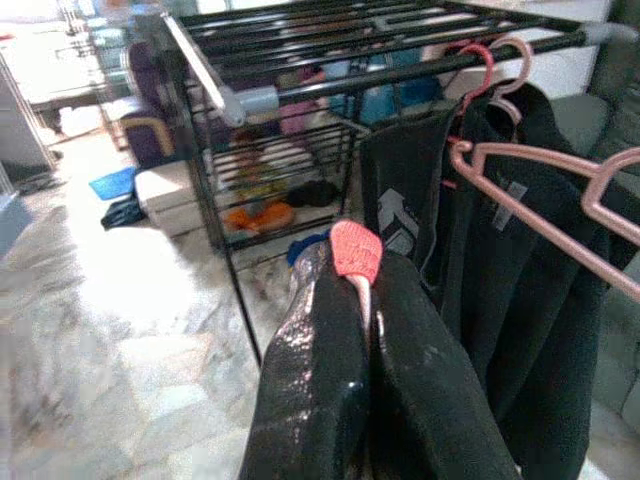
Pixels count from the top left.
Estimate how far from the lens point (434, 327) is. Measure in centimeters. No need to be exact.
7 centimeters
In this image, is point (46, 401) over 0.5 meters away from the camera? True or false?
true
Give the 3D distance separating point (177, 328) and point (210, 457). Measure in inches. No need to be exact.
19 inches
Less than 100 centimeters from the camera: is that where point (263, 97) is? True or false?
true
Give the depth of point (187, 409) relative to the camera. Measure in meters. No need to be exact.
1.07 meters
